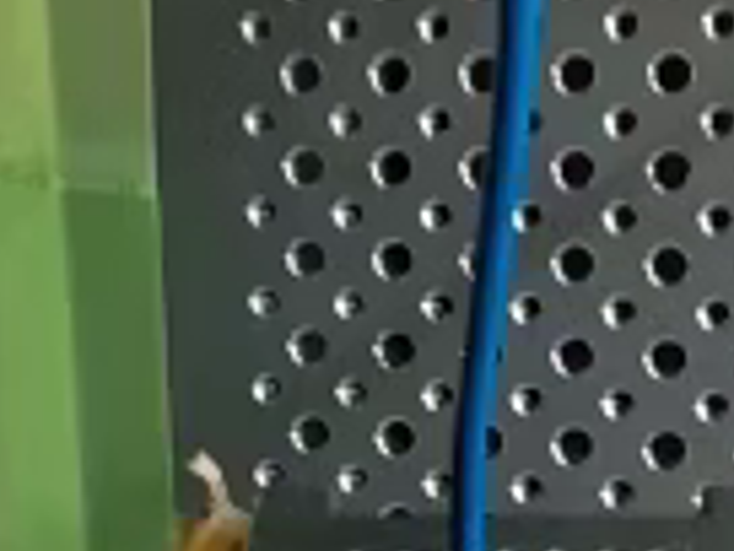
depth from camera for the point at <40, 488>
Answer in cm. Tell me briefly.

I'd say 38.8cm.

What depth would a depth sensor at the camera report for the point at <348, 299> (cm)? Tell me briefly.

Somewhere near 36.2cm.

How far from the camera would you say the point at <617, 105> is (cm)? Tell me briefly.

Looks like 33.6cm.

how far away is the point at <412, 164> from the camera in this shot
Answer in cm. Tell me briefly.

35.0cm.

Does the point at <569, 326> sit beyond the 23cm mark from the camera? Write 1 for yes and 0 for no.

1

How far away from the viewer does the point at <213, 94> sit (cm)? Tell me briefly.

About 36.2cm from the camera.

